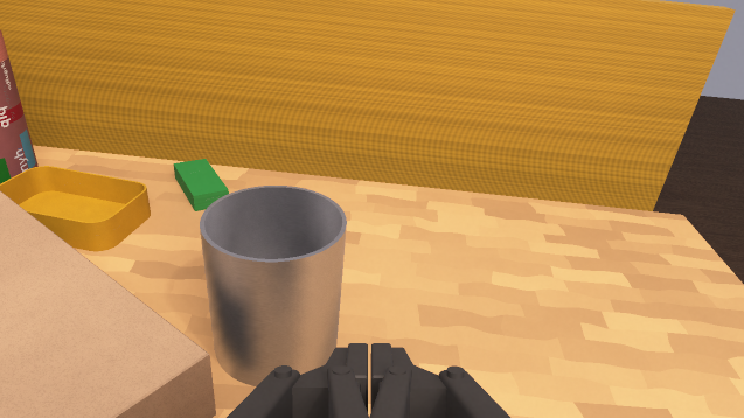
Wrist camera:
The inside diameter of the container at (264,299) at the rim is 2.8 inches.
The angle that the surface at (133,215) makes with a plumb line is 0 degrees.
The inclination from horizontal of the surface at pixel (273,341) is 89 degrees.
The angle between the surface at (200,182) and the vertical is 90 degrees.
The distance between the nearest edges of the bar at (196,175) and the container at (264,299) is 5.3 inches.
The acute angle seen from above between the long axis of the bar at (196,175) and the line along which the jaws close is 59 degrees.
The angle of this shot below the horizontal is 30 degrees.
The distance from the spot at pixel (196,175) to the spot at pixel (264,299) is 9.7 inches.
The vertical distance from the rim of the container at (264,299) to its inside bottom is 3.2 inches.
